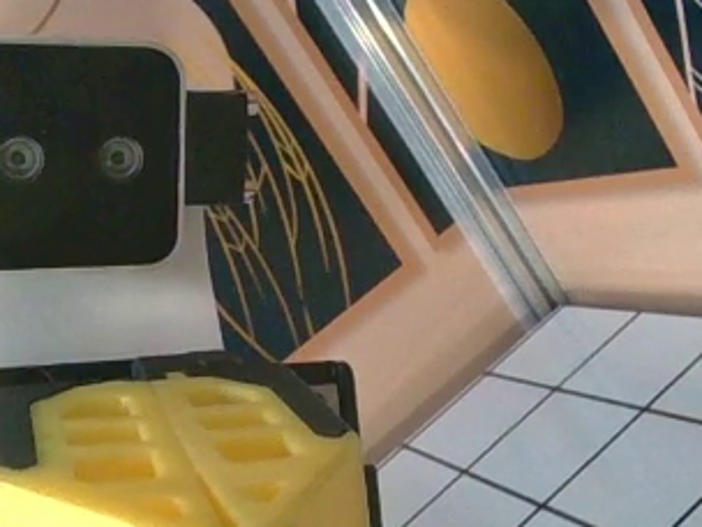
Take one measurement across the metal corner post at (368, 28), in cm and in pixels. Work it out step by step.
True span ≈ 5.3 cm
Edge pixels: (343, 45), (396, 12)
Span in pixels = √((396 - 343)² + (45 - 12)²) = 62 px
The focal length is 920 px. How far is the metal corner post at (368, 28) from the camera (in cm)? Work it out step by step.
Depth = focal length × true span / span in pixels = 920 × 5.3 / 62 = 78.6 cm
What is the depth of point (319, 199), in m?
0.822
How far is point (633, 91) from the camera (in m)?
0.621
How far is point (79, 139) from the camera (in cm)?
16.5
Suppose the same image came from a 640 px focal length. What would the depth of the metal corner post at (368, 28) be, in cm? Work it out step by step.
Depth = focal length × true span / span in pixels = 640 × 5.3 / 62 = 54.7 cm
